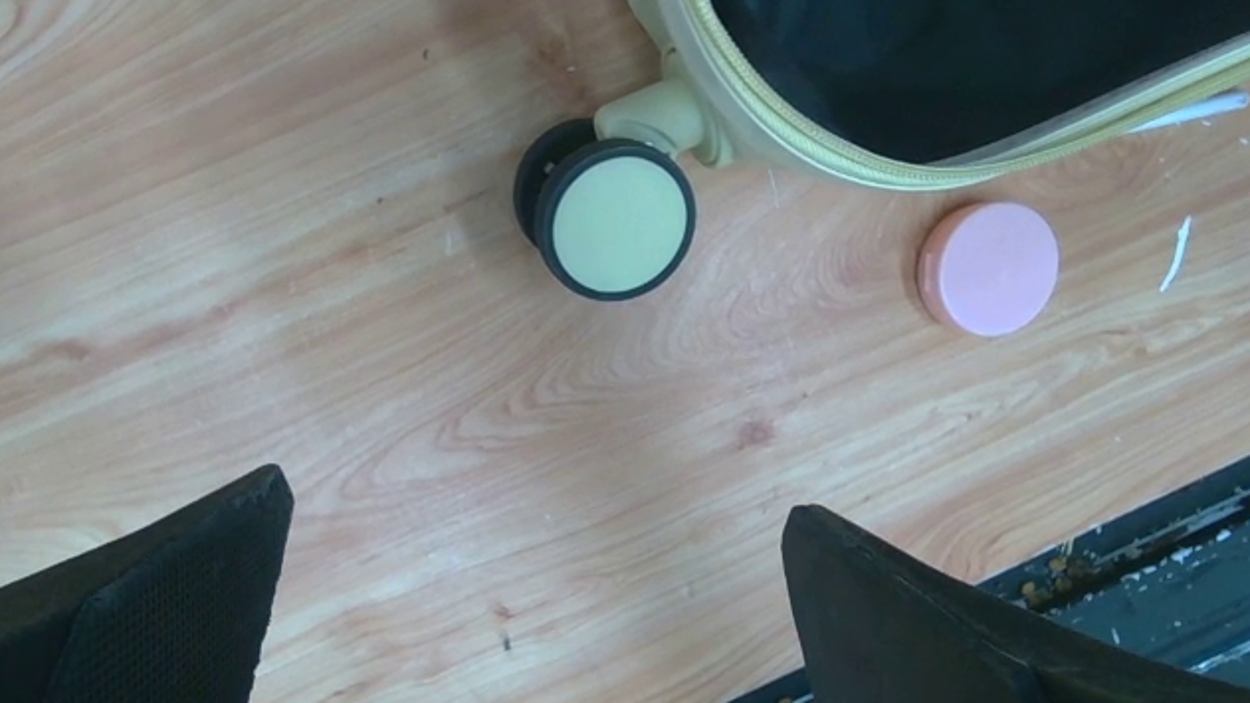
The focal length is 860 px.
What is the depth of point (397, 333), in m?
0.332
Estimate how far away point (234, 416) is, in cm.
33.0
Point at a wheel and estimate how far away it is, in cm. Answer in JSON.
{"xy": [601, 191], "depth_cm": 27.8}
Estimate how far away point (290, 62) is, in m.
0.306
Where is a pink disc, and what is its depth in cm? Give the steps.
Pixel: (993, 248)
Opposite edges: (920, 269), (1056, 269)
Span in the image = 1056 - 920 = 136 px
Actual span ≈ 5.8 cm
Distance from the camera = focal length × actual span / span in the image = 860 × 5.8 / 136 = 36.7 cm
